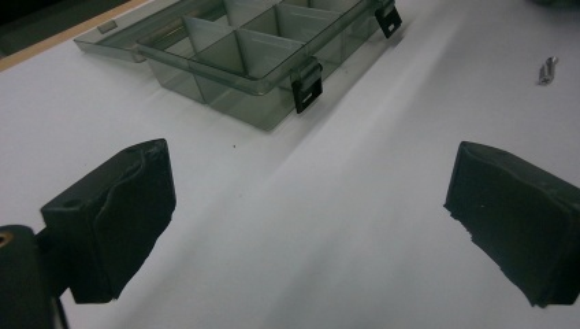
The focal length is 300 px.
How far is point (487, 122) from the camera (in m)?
0.19
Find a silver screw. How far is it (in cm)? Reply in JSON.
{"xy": [549, 67], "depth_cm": 21.1}
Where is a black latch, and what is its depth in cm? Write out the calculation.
Location: (307, 76)
Edges: (307, 62), (307, 106)
Apparent size = 106 − 62 = 44 px
Real size ≈ 3.0 cm
Depth = focal length × real size / apparent size = 300 × 3.0 / 44 = 20.5 cm
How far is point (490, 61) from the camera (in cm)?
23.0
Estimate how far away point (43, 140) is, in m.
0.23
